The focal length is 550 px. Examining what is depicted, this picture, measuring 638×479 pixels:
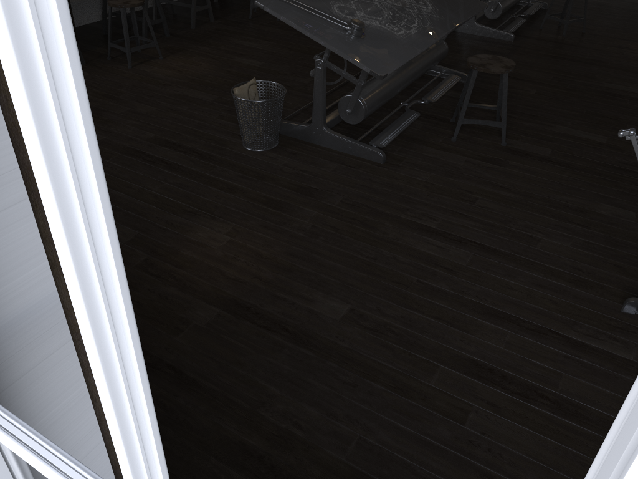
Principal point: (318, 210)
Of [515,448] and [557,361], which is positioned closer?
[515,448]

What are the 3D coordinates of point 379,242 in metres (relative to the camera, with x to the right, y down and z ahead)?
(0.31, 0.16, 2.82)

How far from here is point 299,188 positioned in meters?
3.24

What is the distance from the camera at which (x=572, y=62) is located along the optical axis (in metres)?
5.34

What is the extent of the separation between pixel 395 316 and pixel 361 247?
0.50 metres

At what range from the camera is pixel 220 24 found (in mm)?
6089

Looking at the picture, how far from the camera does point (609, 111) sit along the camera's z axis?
4345 millimetres

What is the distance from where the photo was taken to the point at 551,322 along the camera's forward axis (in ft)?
7.79

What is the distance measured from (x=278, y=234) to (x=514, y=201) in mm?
1395

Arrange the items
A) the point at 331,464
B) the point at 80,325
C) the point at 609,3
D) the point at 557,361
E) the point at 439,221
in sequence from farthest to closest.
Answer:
the point at 609,3
the point at 439,221
the point at 557,361
the point at 331,464
the point at 80,325

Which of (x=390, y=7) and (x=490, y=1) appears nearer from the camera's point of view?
(x=390, y=7)

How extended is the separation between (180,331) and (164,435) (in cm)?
48

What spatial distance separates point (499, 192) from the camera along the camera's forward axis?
327 cm

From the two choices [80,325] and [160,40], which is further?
[160,40]

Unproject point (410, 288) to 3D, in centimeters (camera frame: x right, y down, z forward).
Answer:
(42, 36, 253)

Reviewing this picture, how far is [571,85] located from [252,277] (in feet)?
11.9

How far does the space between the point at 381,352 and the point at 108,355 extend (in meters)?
1.96

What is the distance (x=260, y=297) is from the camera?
96.4 inches

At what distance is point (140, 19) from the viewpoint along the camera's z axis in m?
5.52

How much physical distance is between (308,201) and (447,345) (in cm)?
121

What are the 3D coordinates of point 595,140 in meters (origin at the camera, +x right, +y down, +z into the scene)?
(1.95, -0.49, 3.89)

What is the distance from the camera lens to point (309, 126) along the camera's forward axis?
12.1ft

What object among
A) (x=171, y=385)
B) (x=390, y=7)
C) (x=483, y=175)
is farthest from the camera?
(x=390, y=7)
